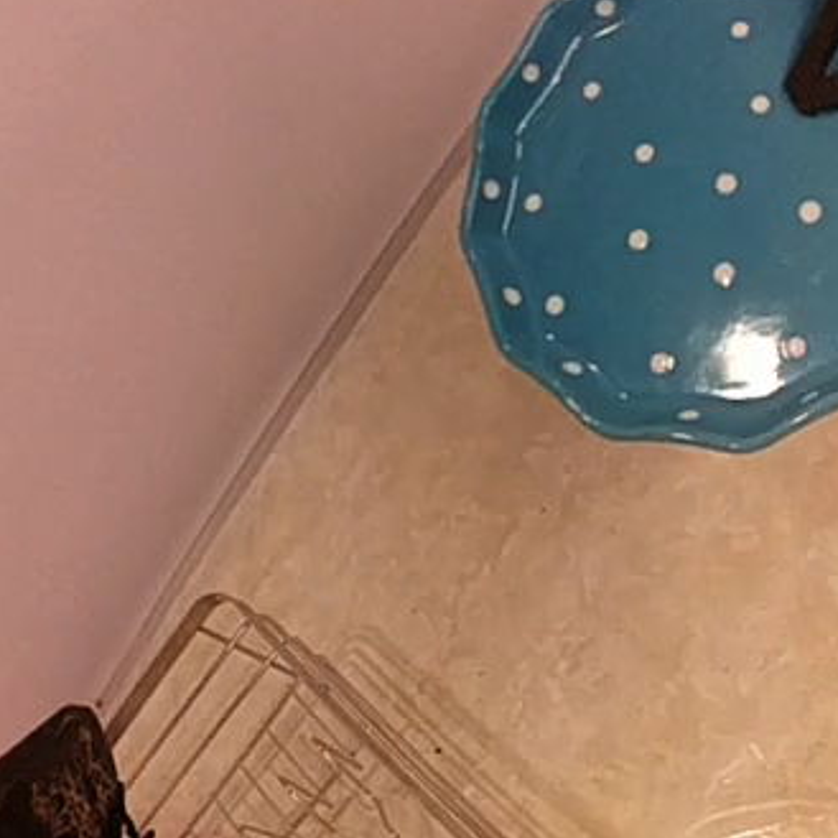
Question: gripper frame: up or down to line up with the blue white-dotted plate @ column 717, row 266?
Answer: Move the gripper down.

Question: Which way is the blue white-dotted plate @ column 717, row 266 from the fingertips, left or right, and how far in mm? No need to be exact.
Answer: Probably 80 millimeters to the right.

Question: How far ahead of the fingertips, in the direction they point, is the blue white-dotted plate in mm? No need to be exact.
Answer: Close to 216 millimeters.

